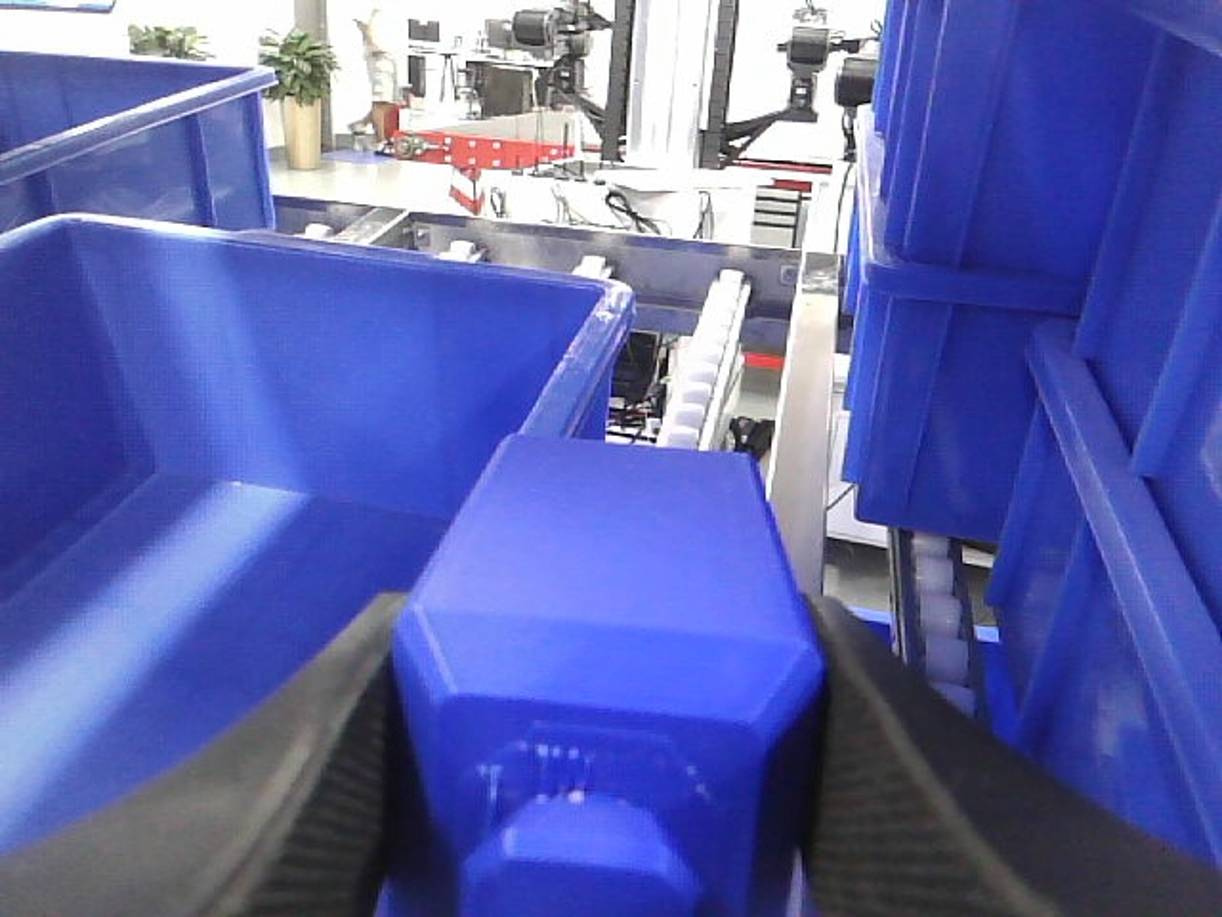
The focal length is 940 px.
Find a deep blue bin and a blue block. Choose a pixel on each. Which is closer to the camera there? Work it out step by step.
Deep blue bin: at (252, 425), depth ≈ 59.4 cm
Blue block: at (608, 663), depth ≈ 9.1 cm
Depths: 9.1 < 59.4
Answer: blue block
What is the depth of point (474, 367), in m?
0.539
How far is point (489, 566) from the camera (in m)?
0.106
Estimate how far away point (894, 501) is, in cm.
58.5
